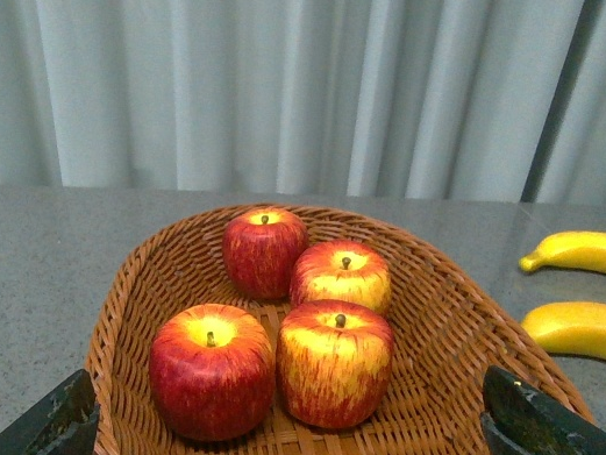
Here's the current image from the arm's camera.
[request] Tell me whether the apple basket seen at (128, 329) sits left of the fingers.
[reply] Yes.
[request] find the forward offset of the apple basket seen at (128, 329) from the fingertips along the gripper's pointing direction
[m] Leave out the unit.
[reply] 0.150
